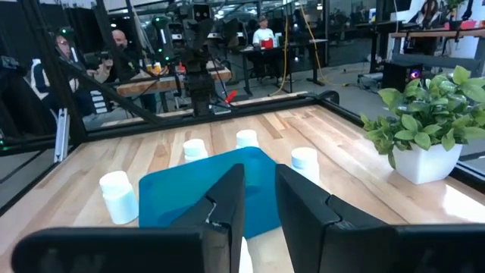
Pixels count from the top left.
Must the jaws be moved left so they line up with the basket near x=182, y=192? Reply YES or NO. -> YES
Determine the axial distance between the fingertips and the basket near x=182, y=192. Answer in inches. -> The approach depth from the fingertips to the basket near x=182, y=192 is about 9.0 inches.
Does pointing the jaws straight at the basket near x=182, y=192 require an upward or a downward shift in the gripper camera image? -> To point straight at the basket near x=182, y=192, the robot's hand shifts in its camera picture down.
